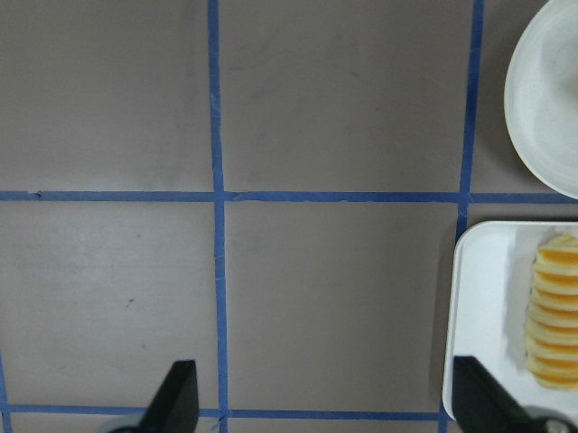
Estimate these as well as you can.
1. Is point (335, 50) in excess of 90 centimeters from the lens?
no
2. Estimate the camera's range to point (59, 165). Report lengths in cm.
41.1
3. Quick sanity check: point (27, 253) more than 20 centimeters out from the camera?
yes
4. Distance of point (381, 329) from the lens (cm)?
43.6
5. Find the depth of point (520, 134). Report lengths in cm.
38.2
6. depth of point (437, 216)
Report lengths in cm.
41.1
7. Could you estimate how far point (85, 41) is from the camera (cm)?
38.7
